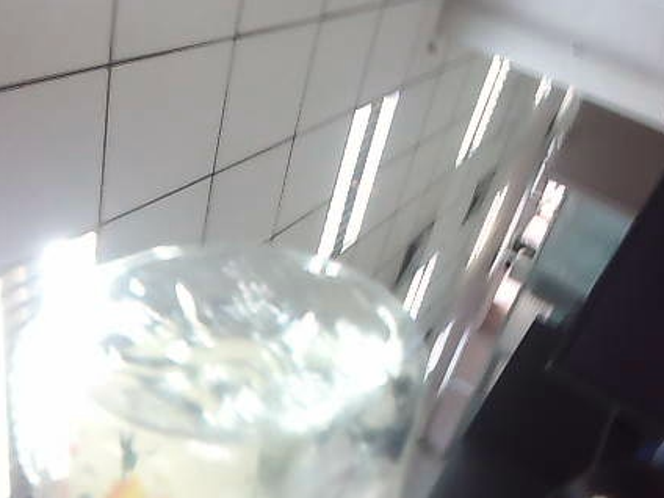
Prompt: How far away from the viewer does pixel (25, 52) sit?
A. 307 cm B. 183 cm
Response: B

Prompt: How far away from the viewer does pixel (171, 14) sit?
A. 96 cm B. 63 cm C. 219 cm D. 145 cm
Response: C

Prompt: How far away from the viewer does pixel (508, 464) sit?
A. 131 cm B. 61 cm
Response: A

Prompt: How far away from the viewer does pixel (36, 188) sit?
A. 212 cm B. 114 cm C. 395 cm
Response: A

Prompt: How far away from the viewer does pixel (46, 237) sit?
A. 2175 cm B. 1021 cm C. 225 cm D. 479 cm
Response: C

